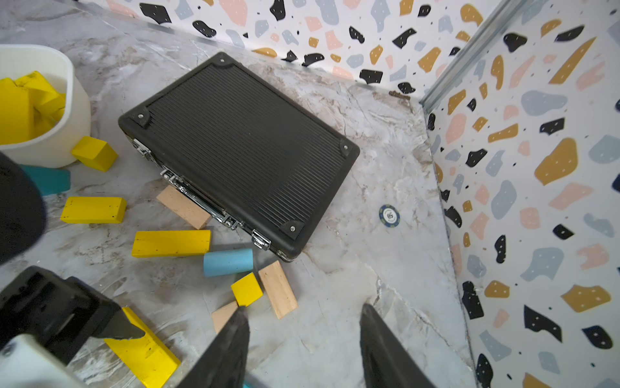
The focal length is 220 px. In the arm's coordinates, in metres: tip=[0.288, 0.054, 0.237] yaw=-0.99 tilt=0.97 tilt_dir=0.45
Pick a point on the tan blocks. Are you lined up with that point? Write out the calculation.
Tan blocks: at (278, 292)
Going straight down, the gripper lands at: (273, 317)
Gap right in the image ≈ 0.002 m
Gap up in the image ≈ 0.027 m
Image right, in the arm's axes = (cos(yaw), sin(yaw)) = (cos(-0.99), sin(-0.99)) = (0.549, -0.836)
Image up, in the arm's axes = (-sin(yaw), cos(yaw)) = (0.836, 0.549)
Move = gap right × image right + gap up × image up = 0.002 × (0.549, -0.836) + 0.027 × (0.836, 0.549) = (0.024, 0.013) m
Target = tip + move = (0.288, 0.054) + (0.024, 0.013) = (0.312, 0.067) m
Length of the move = √(0.024² + 0.013²) = 0.027 m
Lined up (within 0.02 m)? 0.027 ≥ 0.02, so no
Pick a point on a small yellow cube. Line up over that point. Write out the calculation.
Small yellow cube: at (247, 288)
Going straight down, the gripper lands at: (273, 317)
Gap right in the image ≈ -0.037 m
Gap up in the image ≈ 0.030 m
Image right, in the arm's axes = (cos(yaw), sin(yaw)) = (cos(-0.99), sin(-0.99)) = (0.549, -0.836)
Image up, in the arm's axes = (-sin(yaw), cos(yaw)) = (0.836, 0.549)
Move = gap right × image right + gap up × image up = -0.037 × (0.549, -0.836) + 0.030 × (0.836, 0.549) = (0.005, 0.047) m
Target = tip + move = (0.288, 0.054) + (0.005, 0.047) = (0.293, 0.101) m
Length of the move = √(0.005² + 0.047²) = 0.047 m
Lined up before the move (within 0.02 m)? 0.047 ≥ 0.02, so no
